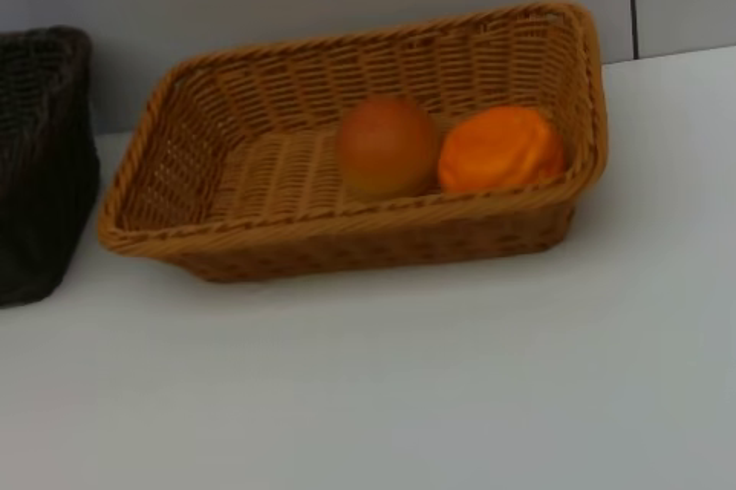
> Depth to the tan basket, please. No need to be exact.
20 in
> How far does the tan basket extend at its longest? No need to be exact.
11 in
